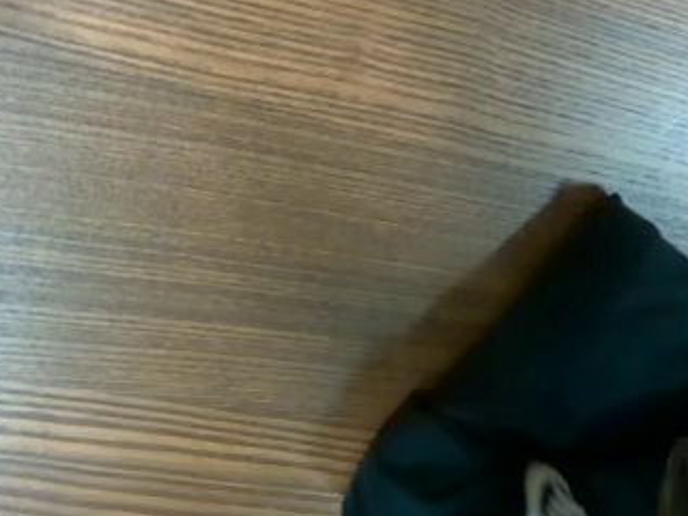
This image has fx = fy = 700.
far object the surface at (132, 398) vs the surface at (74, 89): the surface at (132, 398)
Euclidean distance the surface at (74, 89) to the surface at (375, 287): 125 mm
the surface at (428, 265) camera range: 264 mm
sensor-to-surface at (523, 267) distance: 274 mm
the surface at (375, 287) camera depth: 262 mm
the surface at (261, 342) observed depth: 261 mm
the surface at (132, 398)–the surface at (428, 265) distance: 121 mm
